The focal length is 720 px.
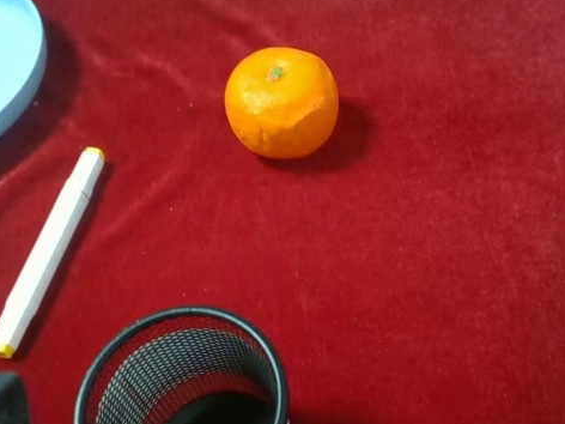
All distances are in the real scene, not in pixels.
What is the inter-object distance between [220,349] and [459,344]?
13.7cm

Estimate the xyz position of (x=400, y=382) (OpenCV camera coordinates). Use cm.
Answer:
(6.3, 9.1, 38.4)

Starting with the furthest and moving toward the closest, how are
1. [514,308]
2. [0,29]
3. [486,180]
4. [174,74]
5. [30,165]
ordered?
[0,29]
[174,74]
[30,165]
[486,180]
[514,308]

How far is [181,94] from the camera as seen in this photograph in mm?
530

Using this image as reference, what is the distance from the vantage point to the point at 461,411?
14.60 inches

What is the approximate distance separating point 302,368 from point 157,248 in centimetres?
12.4

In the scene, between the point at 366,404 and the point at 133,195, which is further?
the point at 133,195

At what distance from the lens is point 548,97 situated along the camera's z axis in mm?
486

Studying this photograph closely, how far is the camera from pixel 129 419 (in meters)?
0.339

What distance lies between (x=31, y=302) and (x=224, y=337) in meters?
0.164

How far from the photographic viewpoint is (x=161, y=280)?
1.442 ft

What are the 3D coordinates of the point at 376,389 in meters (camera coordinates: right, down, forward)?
(0.050, 0.095, 0.383)

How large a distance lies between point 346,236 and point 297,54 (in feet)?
0.397

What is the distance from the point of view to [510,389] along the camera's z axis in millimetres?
374

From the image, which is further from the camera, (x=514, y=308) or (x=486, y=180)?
(x=486, y=180)

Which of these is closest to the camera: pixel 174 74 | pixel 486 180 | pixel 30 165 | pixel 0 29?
pixel 486 180

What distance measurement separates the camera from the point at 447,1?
0.554 metres

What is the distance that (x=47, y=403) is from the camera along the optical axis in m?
0.404

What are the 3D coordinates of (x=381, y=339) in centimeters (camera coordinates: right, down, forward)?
(5.5, 7.1, 39.9)

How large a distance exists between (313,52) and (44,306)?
0.861 ft

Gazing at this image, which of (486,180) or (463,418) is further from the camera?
(486,180)

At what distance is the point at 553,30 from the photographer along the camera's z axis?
20.54 inches
